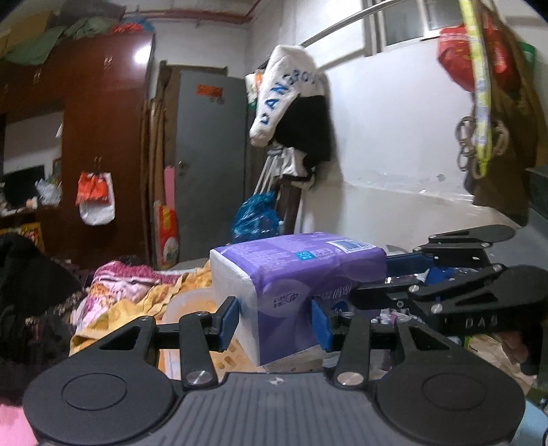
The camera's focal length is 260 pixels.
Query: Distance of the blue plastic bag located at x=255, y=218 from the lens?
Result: 1639 millimeters
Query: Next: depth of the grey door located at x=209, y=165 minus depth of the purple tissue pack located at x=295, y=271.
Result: 2328 millimeters
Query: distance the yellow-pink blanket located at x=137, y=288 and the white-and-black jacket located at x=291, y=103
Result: 1126 millimeters
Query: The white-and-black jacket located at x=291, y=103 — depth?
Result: 1137 millimeters
